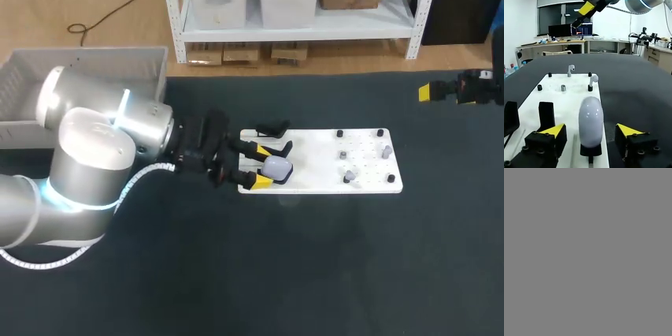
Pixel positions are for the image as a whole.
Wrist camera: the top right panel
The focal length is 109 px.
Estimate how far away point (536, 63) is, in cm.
49.3
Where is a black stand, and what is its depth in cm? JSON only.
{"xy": [546, 112], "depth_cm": 13.2}
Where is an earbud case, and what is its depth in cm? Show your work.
Pixel: (590, 120)
Edge pixels: (578, 122), (603, 122)
Apparent size = 603 − 578 = 25 px
Physical size ≈ 2.2 cm
Depth = focal length × physical size ÷ apparent size = 109 × 2.2 ÷ 25 = 9.6 cm
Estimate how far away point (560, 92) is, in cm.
23.9
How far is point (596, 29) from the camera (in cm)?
257.7
